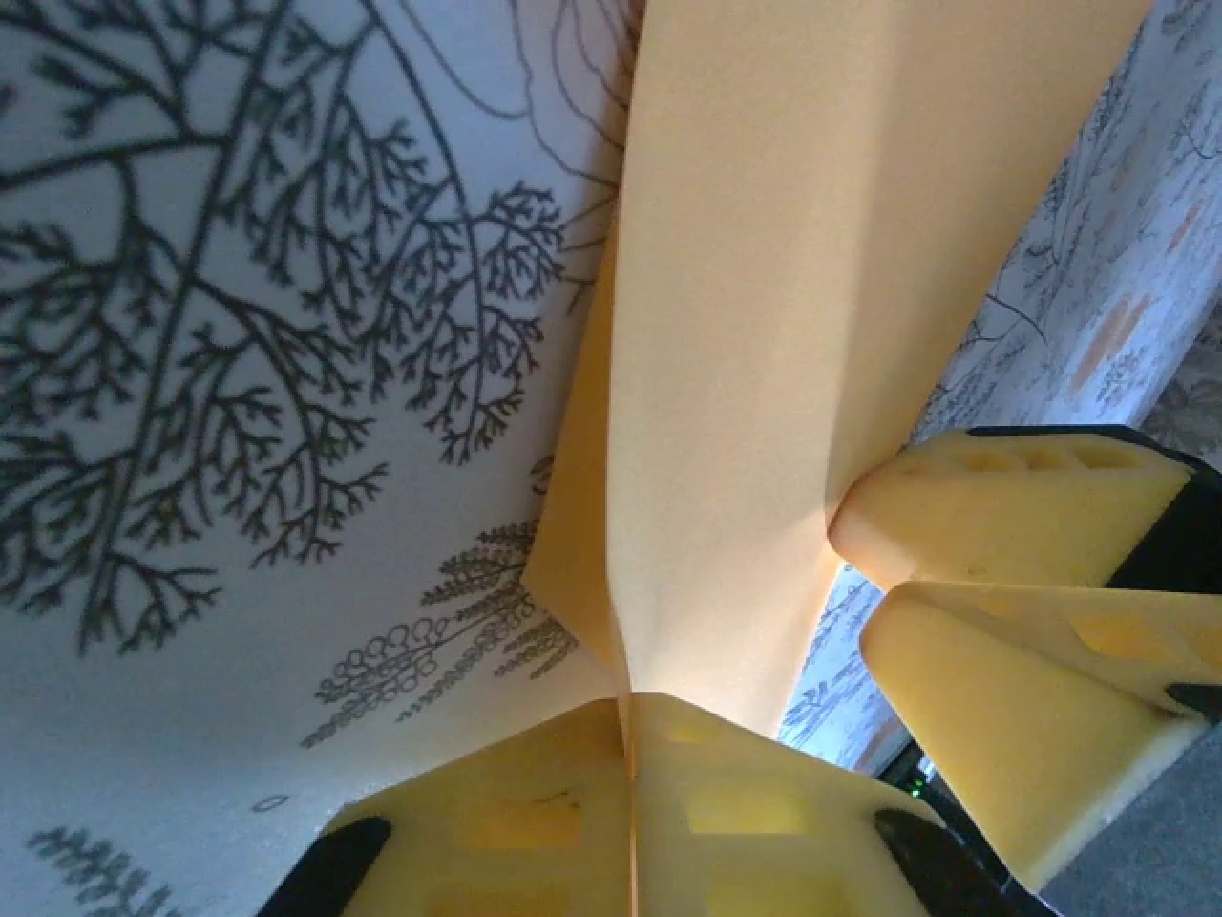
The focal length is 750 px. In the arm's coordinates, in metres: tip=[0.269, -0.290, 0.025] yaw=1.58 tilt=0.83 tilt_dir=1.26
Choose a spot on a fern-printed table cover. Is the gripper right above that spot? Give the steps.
Fern-printed table cover: pixel (302, 228)
Spot straight below the gripper: (576, 684)
Offset right in the picture ~ -0.019 m
Offset up in the picture ~ 0.069 m
Picture right, in the arm's axes = (cos(yaw), sin(yaw)) = (cos(1.58), sin(1.58)) = (-0.009, 1.000)
Picture up, in the arm's axes = (-sin(yaw), cos(yaw)) = (-1.000, -0.009)
Move = offset right * picture right + offset up * picture up = -0.019 * (-0.009, 1.000) + 0.069 * (-1.000, -0.009) = (-0.069, -0.020) m
Goal = tip + move = (0.269, -0.290) + (-0.069, -0.020) = (0.200, -0.310) m
Distance to move = sqrt((-0.069)**2 + (-0.020)**2) = 0.072 m
Lined up (within 0.02 m)? 0.072 >= 0.02, so no
